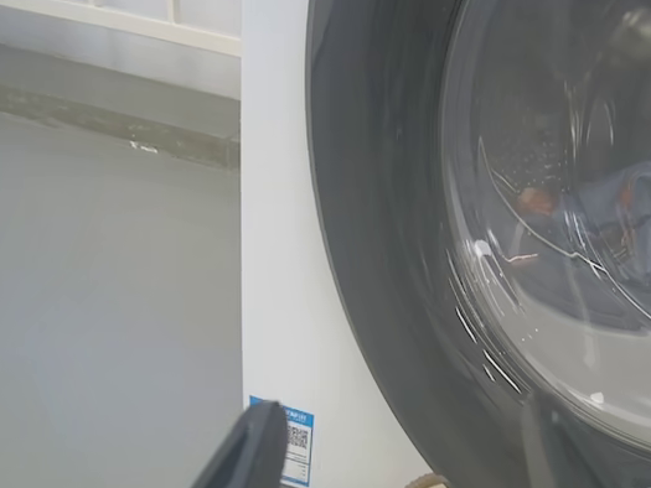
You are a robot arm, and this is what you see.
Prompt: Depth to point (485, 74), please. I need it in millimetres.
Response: 383 millimetres

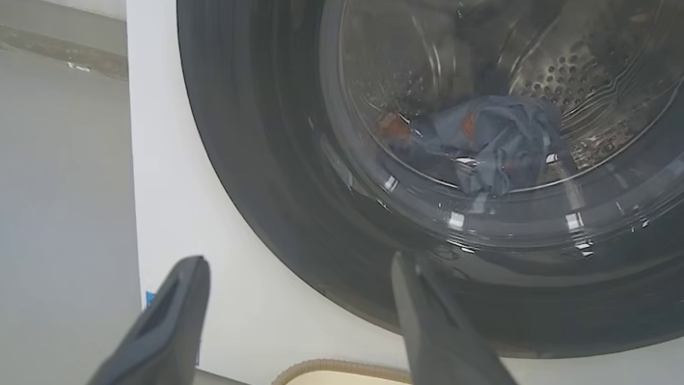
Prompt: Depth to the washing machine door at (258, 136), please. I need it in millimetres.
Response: 335 millimetres

